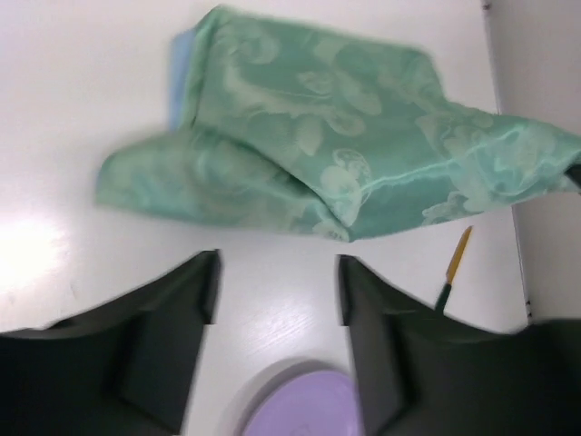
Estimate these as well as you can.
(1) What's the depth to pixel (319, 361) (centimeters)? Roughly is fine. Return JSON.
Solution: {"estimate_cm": 46}
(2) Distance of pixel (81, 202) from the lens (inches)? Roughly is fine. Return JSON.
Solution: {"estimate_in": 13}
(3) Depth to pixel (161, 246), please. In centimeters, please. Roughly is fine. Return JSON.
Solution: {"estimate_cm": 36}
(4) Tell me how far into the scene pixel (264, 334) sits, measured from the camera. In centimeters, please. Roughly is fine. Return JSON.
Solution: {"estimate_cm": 42}
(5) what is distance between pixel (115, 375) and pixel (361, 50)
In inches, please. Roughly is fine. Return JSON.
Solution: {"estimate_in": 20}
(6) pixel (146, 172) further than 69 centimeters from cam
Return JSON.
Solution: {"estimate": false}
